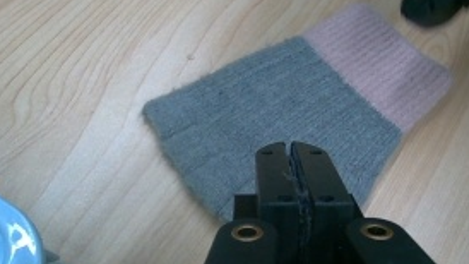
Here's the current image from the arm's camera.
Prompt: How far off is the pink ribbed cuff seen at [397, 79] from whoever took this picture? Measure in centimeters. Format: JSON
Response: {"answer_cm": 23.2}

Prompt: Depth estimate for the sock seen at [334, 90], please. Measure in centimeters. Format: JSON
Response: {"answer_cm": 22.0}

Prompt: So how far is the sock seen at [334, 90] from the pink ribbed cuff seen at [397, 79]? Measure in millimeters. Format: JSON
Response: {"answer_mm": 44}

